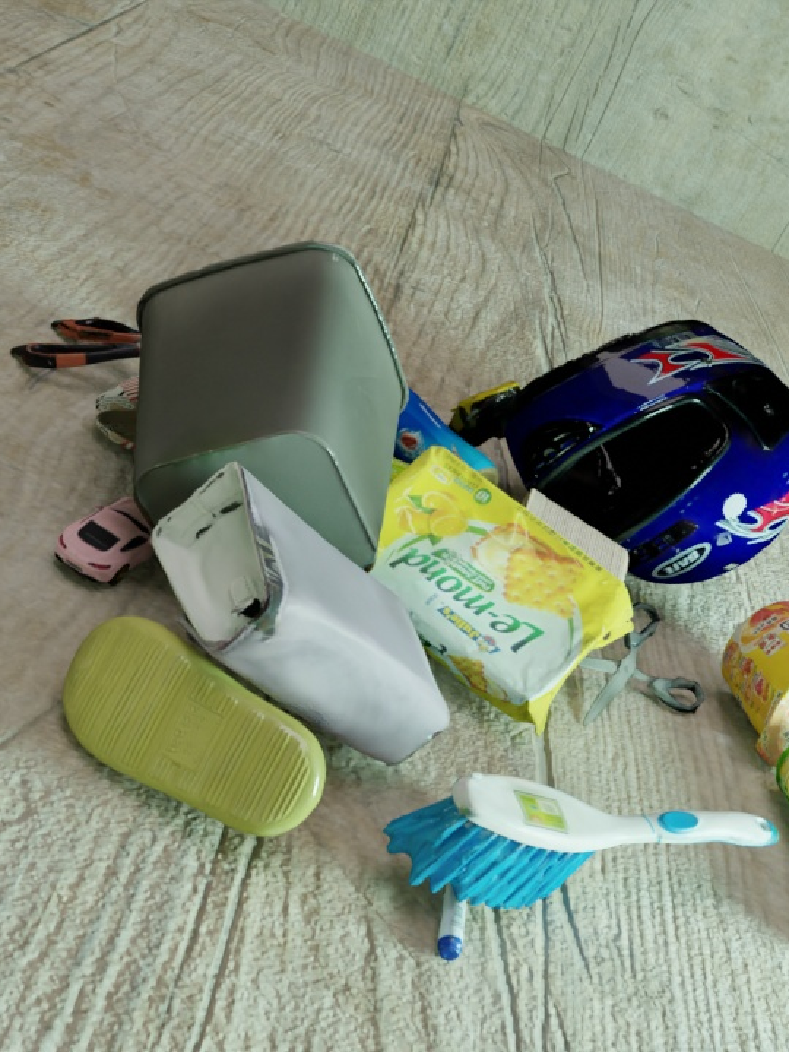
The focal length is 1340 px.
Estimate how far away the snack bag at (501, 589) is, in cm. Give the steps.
Opposite edges: (395, 462), (623, 635)
Physical size ~ 23.9 cm
Apparent size = sqrt((623 - 395)**2 + (635 - 462)**2) = 286 px
Distance from the camera = focal length * physical size / apparent size = 1340 * 23.9 / 286 = 112.0 cm
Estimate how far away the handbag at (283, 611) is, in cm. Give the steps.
Opposite edges: (169, 512), (435, 736)
Physical size ~ 23.8 cm
Apparent size = sqrt((435 - 169)**2 + (736 - 512)**2) = 348 px
Distance from the camera = focal length * physical size / apparent size = 1340 * 23.8 / 348 = 91.6 cm
